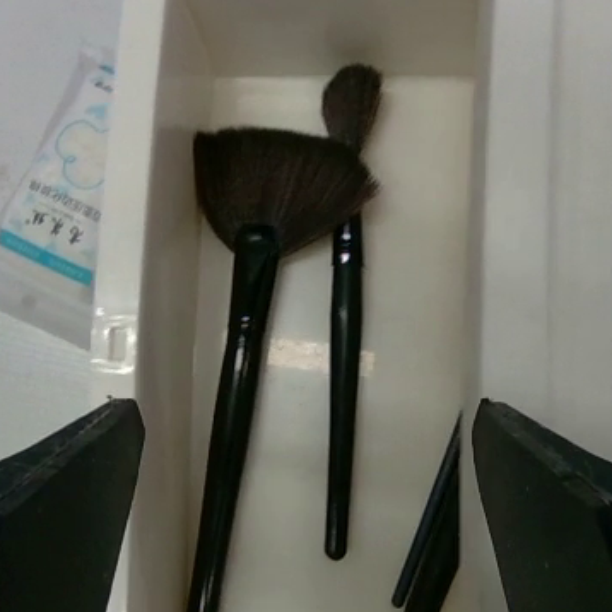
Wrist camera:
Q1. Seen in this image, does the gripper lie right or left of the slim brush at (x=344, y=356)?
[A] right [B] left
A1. B

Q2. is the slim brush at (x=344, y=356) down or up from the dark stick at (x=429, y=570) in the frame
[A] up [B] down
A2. A

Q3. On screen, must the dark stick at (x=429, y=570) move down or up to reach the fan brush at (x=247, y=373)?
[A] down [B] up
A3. B

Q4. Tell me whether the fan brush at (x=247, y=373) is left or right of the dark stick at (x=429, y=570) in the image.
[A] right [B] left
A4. B

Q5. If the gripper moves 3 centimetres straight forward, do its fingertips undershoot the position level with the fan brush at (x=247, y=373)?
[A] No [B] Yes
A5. B

